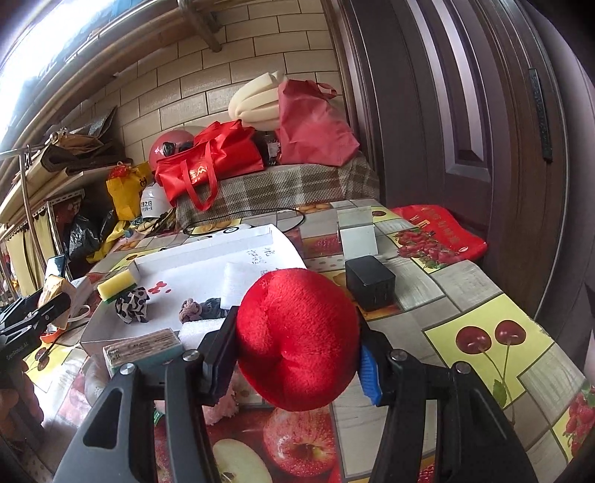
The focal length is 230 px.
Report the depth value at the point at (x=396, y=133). ~636 mm.
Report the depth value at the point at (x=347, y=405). ~142 mm.
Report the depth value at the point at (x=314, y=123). ~648 mm.
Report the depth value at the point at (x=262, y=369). ~88 mm.
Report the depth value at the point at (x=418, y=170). ~681 mm.
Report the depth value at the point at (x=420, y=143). ~643 mm.
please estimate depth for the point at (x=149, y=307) ~288 mm.
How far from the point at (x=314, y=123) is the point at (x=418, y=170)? ~390 mm.
